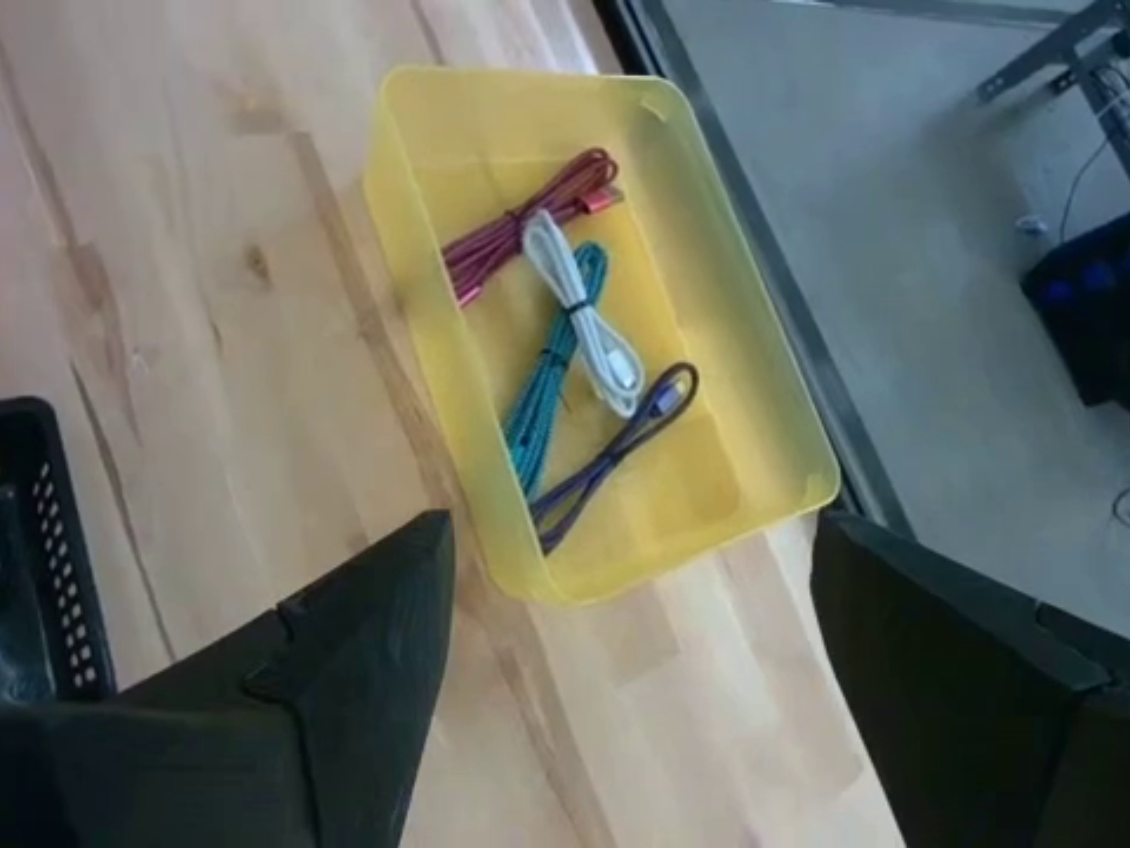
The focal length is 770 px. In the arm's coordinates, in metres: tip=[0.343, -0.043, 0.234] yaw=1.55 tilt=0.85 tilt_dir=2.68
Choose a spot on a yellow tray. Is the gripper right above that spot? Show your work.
Yellow tray: pixel (745, 448)
Going straight down, the gripper lands at: (341, 670)
Error right in the picture ≈ 0.220 m
Error up in the picture ≈ 0.136 m
Picture right, in the arm's axes = (cos(yaw), sin(yaw)) = (cos(1.55), sin(1.55)) = (0.021, 1.000)
Picture up, in the arm's axes = (-sin(yaw), cos(yaw)) = (-1.000, 0.021)
Move = error right × picture right + error up × picture up = 0.220 × (0.021, 1.000) + 0.136 × (-1.000, 0.021) = (-0.131, 0.223) m
Goal = tip + move = (0.343, -0.043) + (-0.131, 0.223) = (0.212, 0.180) m
Distance to move = √((-0.131)² + 0.223²) = 0.259 m
Lined up (within 0.02 m)? 0.259 ≥ 0.02, so no
